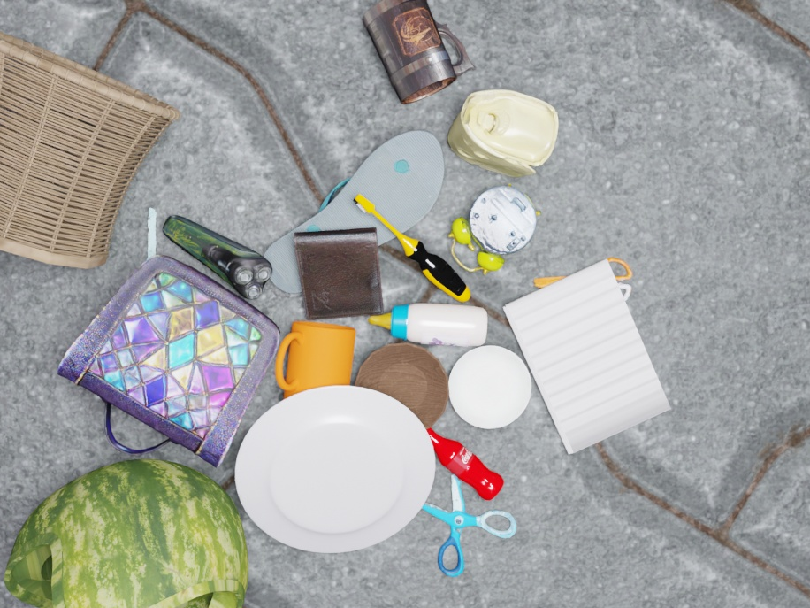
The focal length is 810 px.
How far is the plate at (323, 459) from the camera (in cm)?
98.2
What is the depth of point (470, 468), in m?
1.00
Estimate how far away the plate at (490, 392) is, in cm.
102.2
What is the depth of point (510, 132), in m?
0.92
